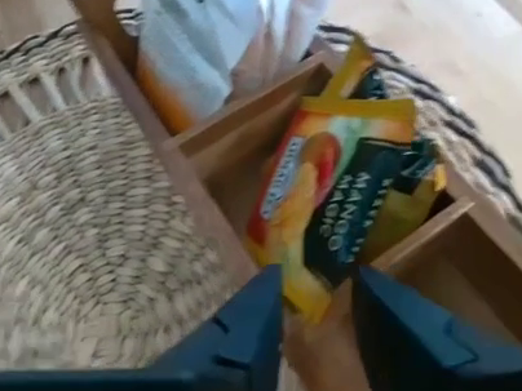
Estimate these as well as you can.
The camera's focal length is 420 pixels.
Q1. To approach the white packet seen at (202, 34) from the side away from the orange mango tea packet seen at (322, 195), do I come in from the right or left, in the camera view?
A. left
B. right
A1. A

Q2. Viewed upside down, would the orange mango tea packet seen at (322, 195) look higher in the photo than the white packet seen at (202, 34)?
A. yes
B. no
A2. A

